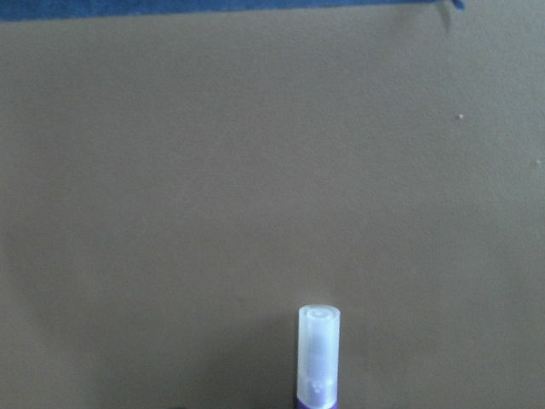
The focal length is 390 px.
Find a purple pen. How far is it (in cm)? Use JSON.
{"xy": [318, 319], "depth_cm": 14.6}
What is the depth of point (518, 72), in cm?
14.7
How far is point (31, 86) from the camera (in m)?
0.144
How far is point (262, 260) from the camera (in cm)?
15.5
